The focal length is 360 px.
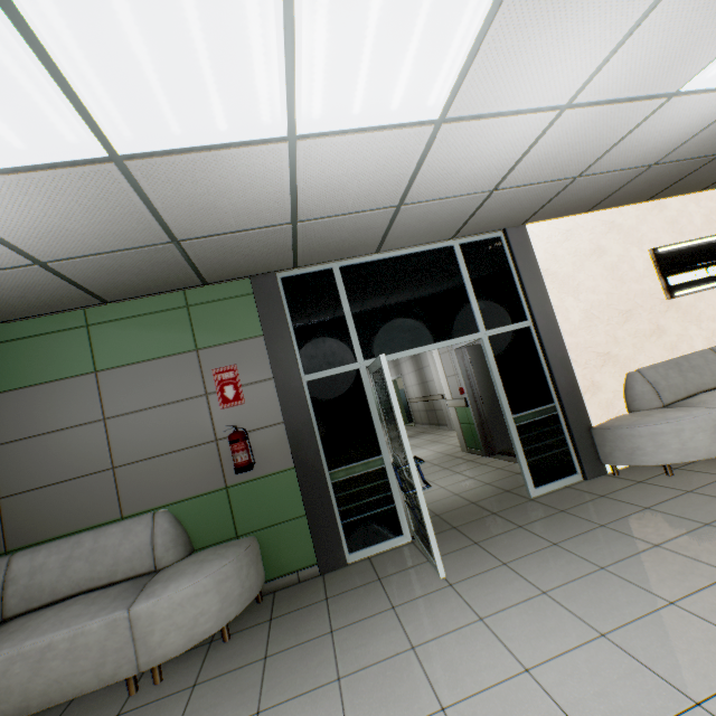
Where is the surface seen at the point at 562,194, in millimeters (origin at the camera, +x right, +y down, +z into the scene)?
(2321, -1863, 4070)

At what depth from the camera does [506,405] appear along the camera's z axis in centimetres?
436

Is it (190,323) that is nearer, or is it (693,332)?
(190,323)

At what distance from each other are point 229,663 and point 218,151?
11.7 ft

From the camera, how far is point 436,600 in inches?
109

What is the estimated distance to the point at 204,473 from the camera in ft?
12.2

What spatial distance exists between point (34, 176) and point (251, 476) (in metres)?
2.95

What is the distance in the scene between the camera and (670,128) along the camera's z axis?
3266 millimetres

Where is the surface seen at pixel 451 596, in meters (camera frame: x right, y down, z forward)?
(0.72, 1.84, 2.76)

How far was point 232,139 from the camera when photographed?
6.86ft

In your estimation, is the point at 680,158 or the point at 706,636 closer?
the point at 706,636

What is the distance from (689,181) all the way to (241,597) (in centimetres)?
718

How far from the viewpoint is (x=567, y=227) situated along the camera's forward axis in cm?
486

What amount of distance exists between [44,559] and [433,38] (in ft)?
15.9

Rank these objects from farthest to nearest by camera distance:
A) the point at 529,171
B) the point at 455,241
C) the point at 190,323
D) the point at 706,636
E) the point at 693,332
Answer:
the point at 693,332 → the point at 455,241 → the point at 190,323 → the point at 529,171 → the point at 706,636

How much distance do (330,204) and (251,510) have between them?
10.2ft

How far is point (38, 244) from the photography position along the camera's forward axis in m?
2.56

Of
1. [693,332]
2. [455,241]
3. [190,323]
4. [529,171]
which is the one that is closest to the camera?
[529,171]

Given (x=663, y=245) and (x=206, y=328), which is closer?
(x=206, y=328)

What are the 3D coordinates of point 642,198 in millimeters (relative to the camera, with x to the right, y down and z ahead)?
(3908, -2188, 4914)

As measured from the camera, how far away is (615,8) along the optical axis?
6.25 feet

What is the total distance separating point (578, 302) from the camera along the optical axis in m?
4.70

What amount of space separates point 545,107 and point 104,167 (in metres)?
2.92
